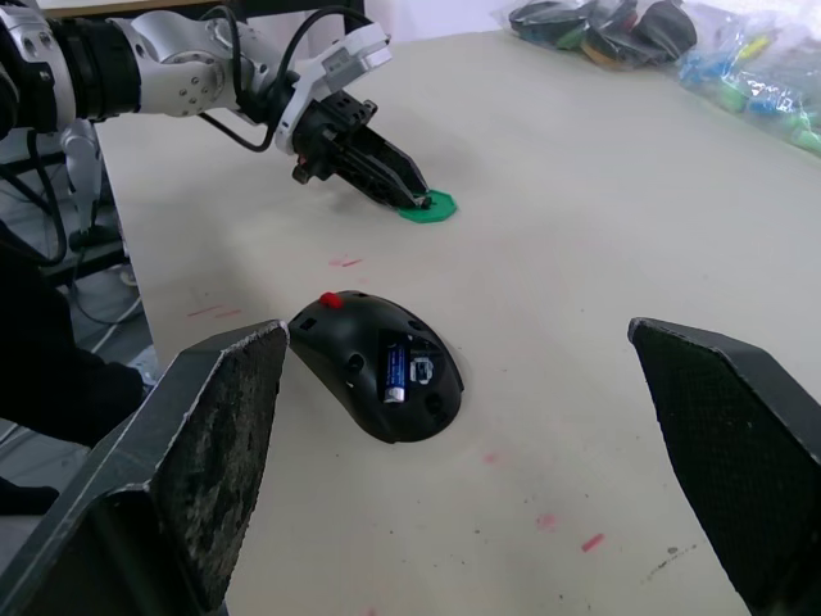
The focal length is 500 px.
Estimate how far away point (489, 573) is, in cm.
19.2
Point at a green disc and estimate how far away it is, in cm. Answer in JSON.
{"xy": [443, 205], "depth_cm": 39.9}
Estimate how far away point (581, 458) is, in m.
0.23
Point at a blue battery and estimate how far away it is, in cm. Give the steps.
Position in the image: (394, 379)
Edge pixels: (394, 402), (397, 343)
Span in pixels = sqrt((397 - 394)**2 + (402 - 343)**2) = 59 px
Real span ~ 3.0 cm
Distance = focal length * real span / span in pixels = 500 * 3.0 / 59 = 25.4 cm
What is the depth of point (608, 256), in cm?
35.0
